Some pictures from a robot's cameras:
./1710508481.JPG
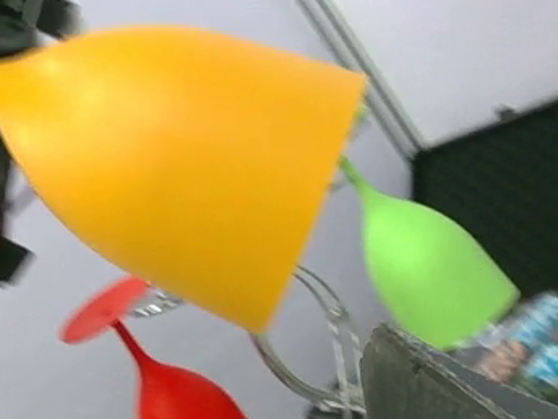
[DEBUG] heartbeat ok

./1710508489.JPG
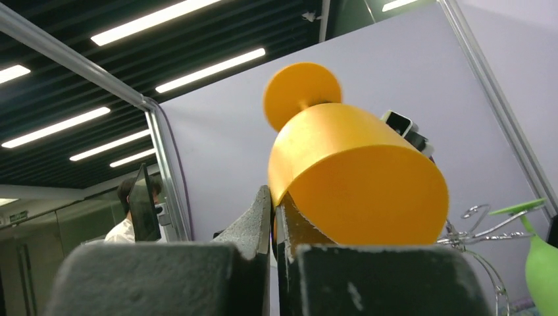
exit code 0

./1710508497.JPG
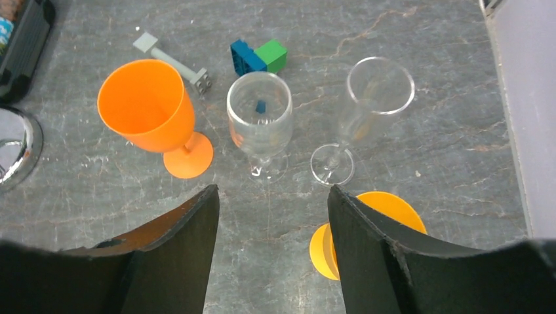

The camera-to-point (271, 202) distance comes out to 402 mm.
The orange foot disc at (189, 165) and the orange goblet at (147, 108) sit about 115 mm from each other.
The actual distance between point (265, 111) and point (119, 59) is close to 347 mm.
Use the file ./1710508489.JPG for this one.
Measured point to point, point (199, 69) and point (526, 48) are 2661 mm apart.
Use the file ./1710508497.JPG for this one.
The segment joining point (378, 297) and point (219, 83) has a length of 440 mm.
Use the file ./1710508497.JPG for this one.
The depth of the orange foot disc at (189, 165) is 417 mm.
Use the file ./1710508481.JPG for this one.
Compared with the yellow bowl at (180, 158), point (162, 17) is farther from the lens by 737 mm.
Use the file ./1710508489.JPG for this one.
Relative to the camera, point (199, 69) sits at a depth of 2882 mm.
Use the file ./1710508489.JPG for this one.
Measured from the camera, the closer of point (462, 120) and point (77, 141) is point (462, 120).
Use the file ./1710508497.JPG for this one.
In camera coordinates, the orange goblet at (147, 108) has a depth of 326 mm.
